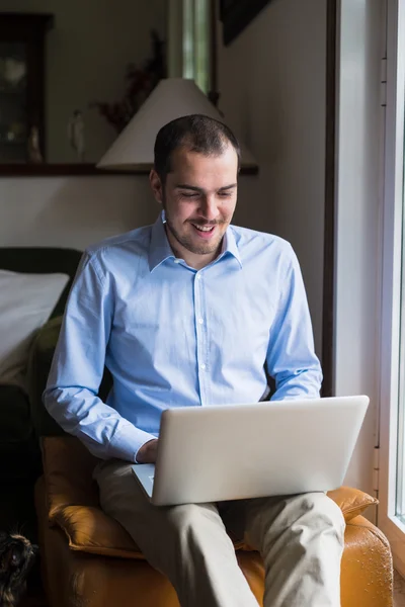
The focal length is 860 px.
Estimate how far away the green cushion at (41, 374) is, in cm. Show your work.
Opposite edges: (48, 321), (49, 436)
True size ≈ 28.8 cm
Apparent size = √((49 − 48)² + (436 − 321)²) = 115 px
Depth = focal length × true size ÷ apparent size = 860 × 28.8 ÷ 115 = 215.4 cm
